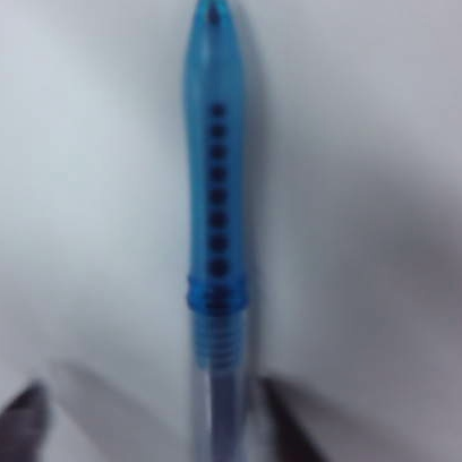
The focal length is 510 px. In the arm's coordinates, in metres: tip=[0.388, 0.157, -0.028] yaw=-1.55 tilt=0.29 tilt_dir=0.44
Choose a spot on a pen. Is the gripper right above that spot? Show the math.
Pen: pixel (213, 65)
Where the gripper would land: (166, 349)
Gap right in the image ≈ 0.010 m
Gap up in the image ≈ 0.059 m
Image right, in the arm's axes = (cos(yaw), sin(yaw)) = (cos(-1.55), sin(-1.55)) = (0.021, -1.000)
Image up, in the arm's axes = (-sin(yaw), cos(yaw)) = (1.000, 0.021)
Move = gap right × image right + gap up × image up = 0.010 × (0.021, -1.000) + 0.059 × (1.000, 0.021) = (0.059, -0.009) m
New position = tip + move = (0.388, 0.157) + (0.059, -0.009) = (0.447, 0.148) m
Distance to move = √(0.059² + (-0.009)²) = 0.060 m
Lined up (within 0.02 m)? 0.060 ≥ 0.02, so no
